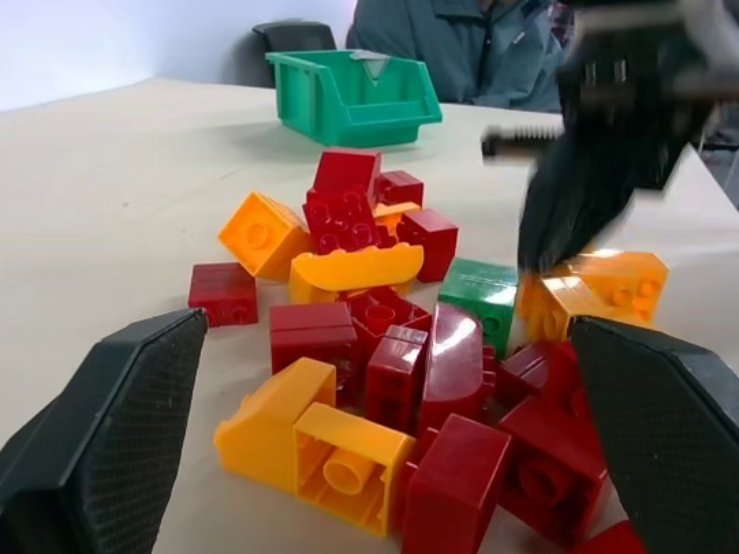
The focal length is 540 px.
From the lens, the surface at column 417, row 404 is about 19.0 centimetres away.
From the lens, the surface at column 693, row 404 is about 6.9 centimetres away.
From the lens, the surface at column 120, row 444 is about 6.4 centimetres away.
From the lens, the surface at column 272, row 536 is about 15.9 centimetres away.
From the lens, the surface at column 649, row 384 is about 7.8 centimetres away.
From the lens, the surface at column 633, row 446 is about 8.1 centimetres away.
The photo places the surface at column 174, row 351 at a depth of 8.4 centimetres.
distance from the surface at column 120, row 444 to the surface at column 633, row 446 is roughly 7.2 centimetres
